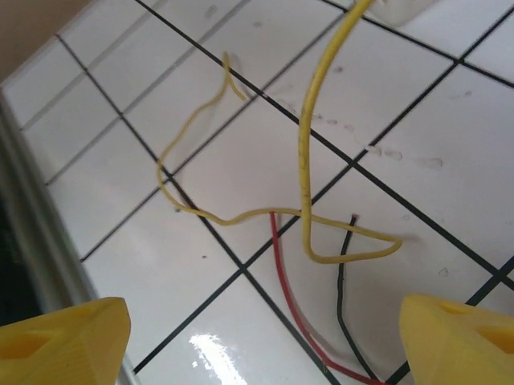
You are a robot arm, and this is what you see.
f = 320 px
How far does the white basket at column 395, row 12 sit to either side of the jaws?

9.7 cm to the right

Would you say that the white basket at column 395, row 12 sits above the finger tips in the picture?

yes

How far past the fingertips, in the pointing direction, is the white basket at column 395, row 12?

19.3 cm

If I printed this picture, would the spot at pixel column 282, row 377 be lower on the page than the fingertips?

yes

